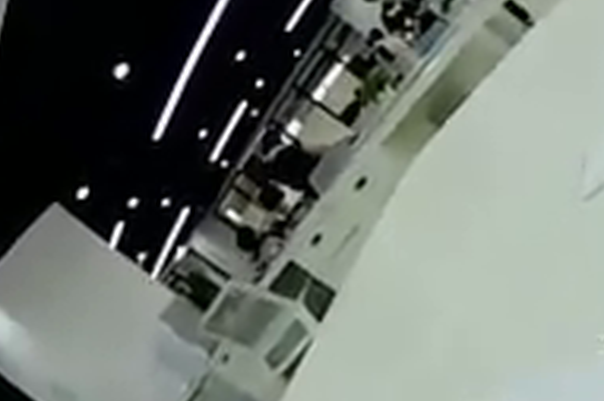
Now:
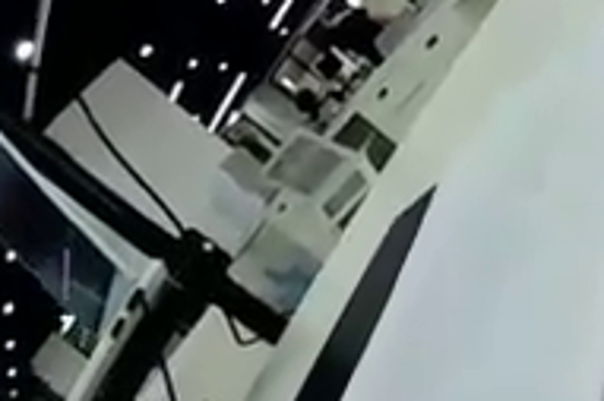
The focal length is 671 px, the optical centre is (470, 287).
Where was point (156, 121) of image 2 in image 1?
[95, 269]
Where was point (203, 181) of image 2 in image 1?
[145, 334]
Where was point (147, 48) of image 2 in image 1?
[83, 191]
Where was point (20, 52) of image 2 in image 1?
out of view
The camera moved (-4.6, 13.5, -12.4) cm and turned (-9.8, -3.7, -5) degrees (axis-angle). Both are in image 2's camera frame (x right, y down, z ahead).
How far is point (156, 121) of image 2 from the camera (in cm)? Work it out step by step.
In image 1: (95, 269)
Lens distortion: too large to triangulate
Depth by eye ~ 442.9 cm
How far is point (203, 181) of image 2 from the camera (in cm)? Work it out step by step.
In image 1: (145, 334)
Lens distortion: too large to triangulate
Depth by eye ~ 437.3 cm
